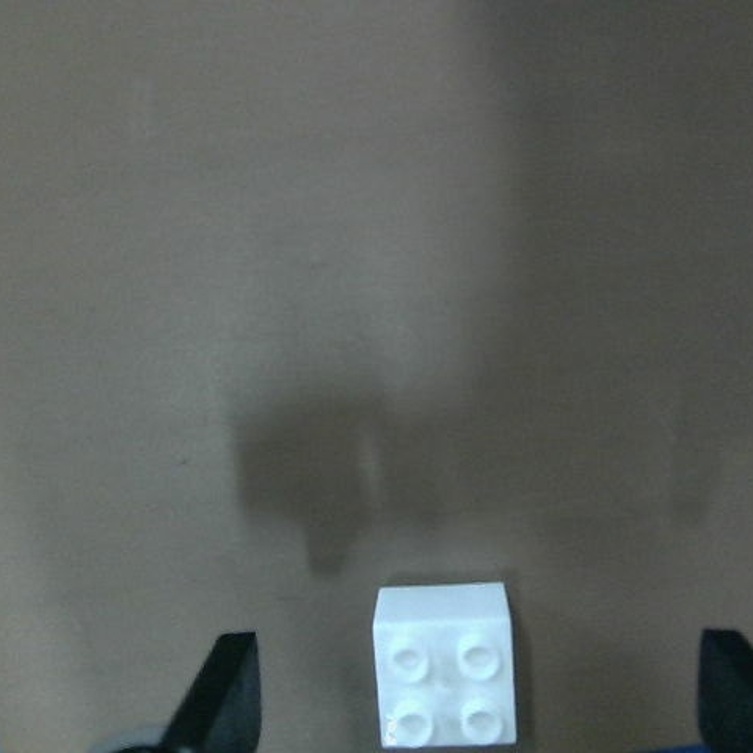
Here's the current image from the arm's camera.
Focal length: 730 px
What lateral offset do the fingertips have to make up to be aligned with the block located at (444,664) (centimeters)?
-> 0.8 cm to the left.
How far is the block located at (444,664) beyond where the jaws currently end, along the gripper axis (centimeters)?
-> 1.2 cm.
